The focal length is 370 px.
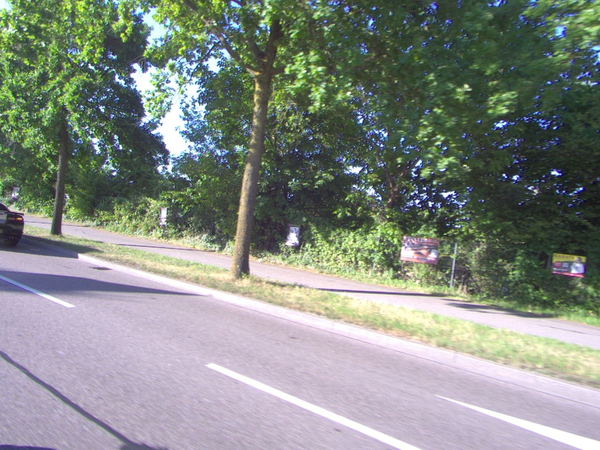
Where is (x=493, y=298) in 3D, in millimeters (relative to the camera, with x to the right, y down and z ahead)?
(6148, 2259, 11947)

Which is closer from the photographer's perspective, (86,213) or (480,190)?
(480,190)

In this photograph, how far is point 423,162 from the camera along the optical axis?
7728 mm

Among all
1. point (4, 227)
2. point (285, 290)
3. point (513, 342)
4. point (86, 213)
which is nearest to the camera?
point (513, 342)

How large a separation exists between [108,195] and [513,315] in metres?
23.0

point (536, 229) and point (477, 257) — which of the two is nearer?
point (536, 229)

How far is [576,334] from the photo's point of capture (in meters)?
8.32

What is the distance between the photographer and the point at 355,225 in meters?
15.7

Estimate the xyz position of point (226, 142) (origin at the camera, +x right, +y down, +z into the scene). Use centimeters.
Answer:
(-303, -324, 1514)

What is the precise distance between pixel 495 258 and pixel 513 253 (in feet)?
5.81

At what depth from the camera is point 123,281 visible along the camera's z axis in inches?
331

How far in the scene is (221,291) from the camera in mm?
8049

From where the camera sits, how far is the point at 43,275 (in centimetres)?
777

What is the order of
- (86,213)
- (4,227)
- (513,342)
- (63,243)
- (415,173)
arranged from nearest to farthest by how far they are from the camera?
(513,342)
(4,227)
(63,243)
(415,173)
(86,213)

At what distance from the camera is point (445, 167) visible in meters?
7.56

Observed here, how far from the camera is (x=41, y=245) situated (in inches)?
483

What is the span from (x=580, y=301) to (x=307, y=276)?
8.25 m

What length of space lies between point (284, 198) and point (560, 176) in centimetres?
1043

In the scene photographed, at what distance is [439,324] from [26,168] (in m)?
24.3

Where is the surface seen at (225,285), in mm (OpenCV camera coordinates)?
(-1741, 1356, 8585)

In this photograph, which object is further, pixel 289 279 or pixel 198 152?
pixel 198 152

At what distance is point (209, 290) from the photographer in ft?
26.7

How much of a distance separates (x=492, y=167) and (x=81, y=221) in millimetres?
22955
